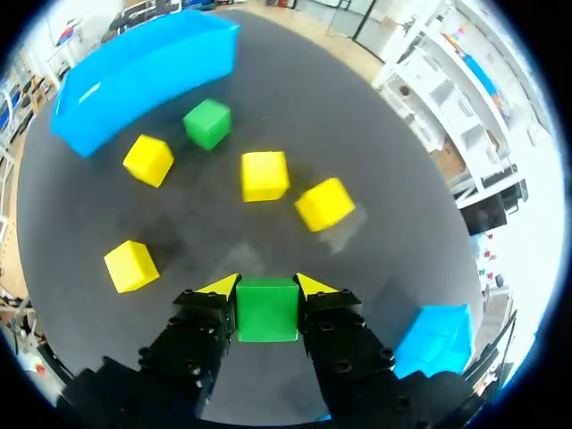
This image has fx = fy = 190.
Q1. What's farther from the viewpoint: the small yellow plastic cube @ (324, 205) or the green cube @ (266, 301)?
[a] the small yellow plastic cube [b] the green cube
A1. a

